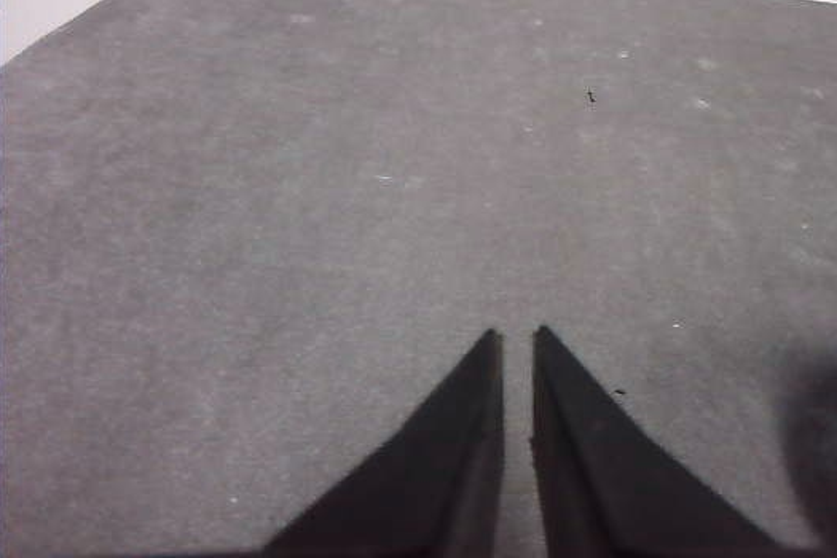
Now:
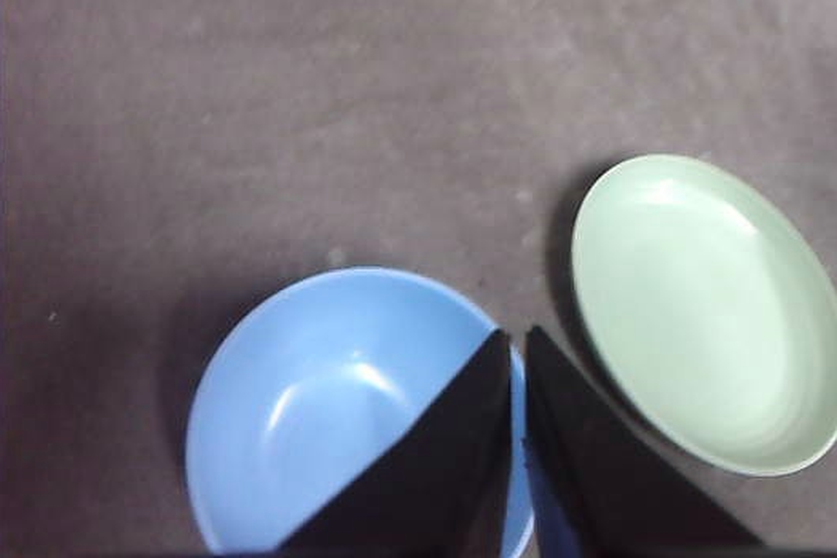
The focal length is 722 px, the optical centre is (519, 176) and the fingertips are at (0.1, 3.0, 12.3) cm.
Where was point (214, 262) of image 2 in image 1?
[822, 329]
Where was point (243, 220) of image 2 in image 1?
out of view
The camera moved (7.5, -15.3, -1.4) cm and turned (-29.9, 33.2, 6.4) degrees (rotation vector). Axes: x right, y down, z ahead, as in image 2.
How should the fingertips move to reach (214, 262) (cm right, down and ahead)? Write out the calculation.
Same point in image 1: (822, 329)
Lens distortion: small
Without the rotation = (822, 329) rotated by (29.9, -33.2, -6.4) degrees = (373, -76)
Parallax in y = -76 - 262 = -338 px
Pixels from centre = -76 - 176 = -252 px
Depth = (focal length * move down - pixels from centre * move ahead) / parallax = (722 * (-15.3) - (-252) * (-1.4)) / (-338) = (-11046.6 - 352.8) / (-338) = -11399.4 / (-338) = 33.7 cm
Right of the camera = (x - centre x) * depth / focal length = (214 - 519) * 33.7 / 722 = -14.2 cm
Down from the camera = (y - centre y) * depth / focal length = (262 - 176) * 33.7 / 722 = 4.0 cm
From the fingertips = (right, down, depth) - fingertips = (-14.2, 4.0, 33.7) - (0.1, 3.0, 12.3) = (-14.3, 1.0, 21.4) cm
Between the fingers? no
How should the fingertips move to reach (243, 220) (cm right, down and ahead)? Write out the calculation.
Same point in image 1: out of view, so can't triangulate
Depth ≈ 35.3 cm
Right of the camera = (x - centre x) * depth / focal length = (243 - 519) * 35.3 / 722 = -13.5 cm
Down from the camera = (y - centre y) * depth / focal length = (220 - 176) * 35.3 / 722 = 2.2 cm
From the fingertips = (right, down, depth) - fingertips = (-13.5, 2.2, 35.3) - (0.1, 3.0, 12.3) = (-13.6, -0.8, 23.0) cm
Between the fingers? no
